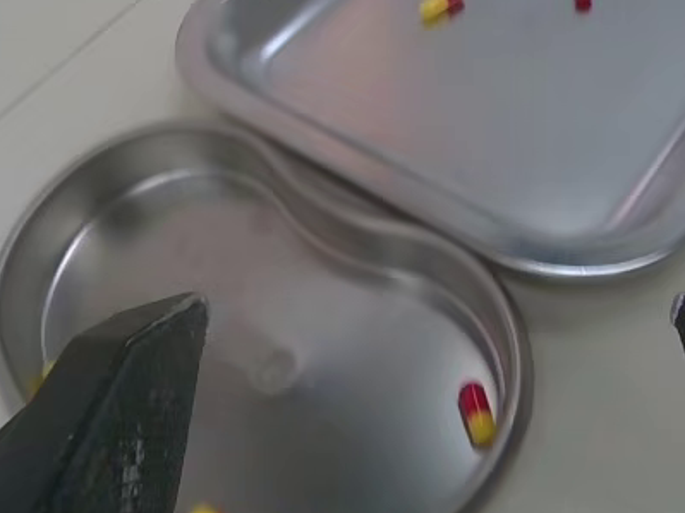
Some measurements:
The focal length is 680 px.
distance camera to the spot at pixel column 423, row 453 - 18.7 centimeters.
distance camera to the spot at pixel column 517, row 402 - 18.3 centimeters.
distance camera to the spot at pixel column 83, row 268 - 24.6 centimeters.
